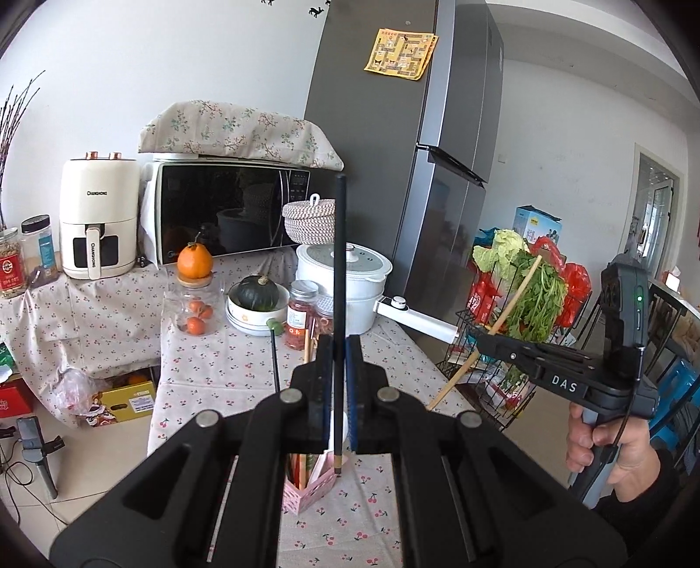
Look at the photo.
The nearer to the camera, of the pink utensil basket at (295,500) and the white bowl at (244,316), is the pink utensil basket.
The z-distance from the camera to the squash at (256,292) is 580 millimetres.
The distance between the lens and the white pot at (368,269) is 611 millimetres.
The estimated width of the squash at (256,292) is 100 millimetres.
